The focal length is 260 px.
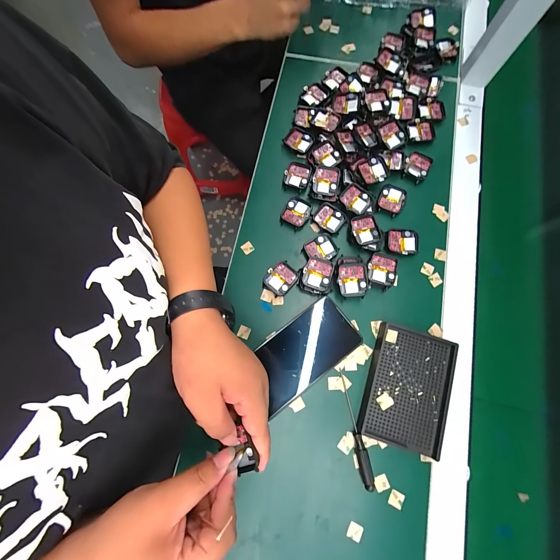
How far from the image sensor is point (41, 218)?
15.3 cm

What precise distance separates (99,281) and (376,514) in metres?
0.377

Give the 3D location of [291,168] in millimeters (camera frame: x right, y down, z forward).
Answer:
(18, -170, 405)

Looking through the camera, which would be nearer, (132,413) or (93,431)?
(93,431)

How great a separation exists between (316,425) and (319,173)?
1.124 feet

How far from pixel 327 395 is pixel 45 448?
0.894ft

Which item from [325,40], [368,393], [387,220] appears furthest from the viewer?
[325,40]

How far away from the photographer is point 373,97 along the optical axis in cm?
40.9

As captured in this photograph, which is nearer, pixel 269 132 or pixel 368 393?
pixel 368 393

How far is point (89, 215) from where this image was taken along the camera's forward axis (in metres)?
0.175

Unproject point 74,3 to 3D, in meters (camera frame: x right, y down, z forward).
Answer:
(-0.340, -0.456, 0.437)

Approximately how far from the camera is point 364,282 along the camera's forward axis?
342mm

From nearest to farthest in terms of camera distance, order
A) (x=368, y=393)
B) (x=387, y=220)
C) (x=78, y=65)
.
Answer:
(x=78, y=65), (x=368, y=393), (x=387, y=220)

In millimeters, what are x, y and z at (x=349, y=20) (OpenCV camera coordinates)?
(134, -499, 509)

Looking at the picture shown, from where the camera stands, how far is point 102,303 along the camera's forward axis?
0.605ft

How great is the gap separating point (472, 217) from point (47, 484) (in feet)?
2.145

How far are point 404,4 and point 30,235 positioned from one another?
0.688 metres

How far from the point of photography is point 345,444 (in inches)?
12.68

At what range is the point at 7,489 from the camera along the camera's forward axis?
162 millimetres

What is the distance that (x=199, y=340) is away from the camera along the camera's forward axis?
234 millimetres

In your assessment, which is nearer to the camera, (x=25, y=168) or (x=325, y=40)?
(x=25, y=168)

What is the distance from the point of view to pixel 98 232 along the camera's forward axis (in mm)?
181

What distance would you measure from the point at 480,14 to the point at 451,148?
29.7cm
